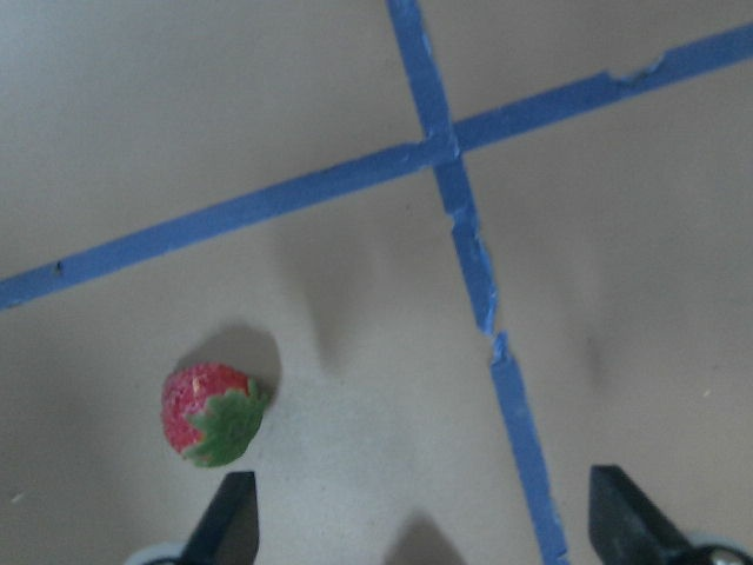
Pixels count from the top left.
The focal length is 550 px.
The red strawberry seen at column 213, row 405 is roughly 33 mm across.
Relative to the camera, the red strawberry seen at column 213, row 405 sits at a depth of 165 mm.
